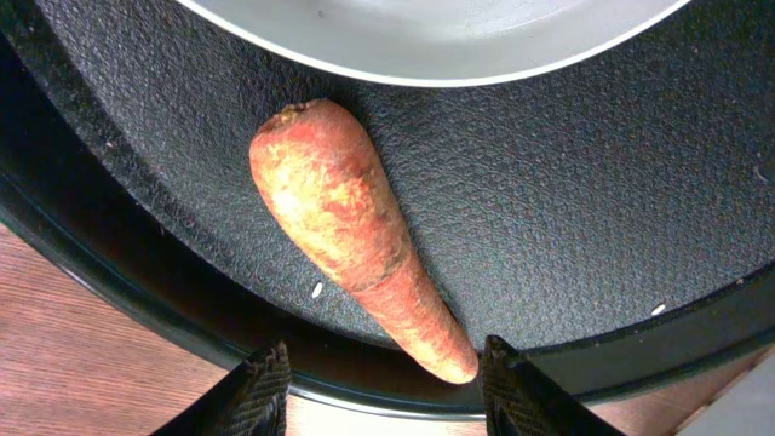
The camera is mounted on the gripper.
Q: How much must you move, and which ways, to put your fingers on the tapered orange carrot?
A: 1 cm to the left, 3 cm up and 1 cm forward
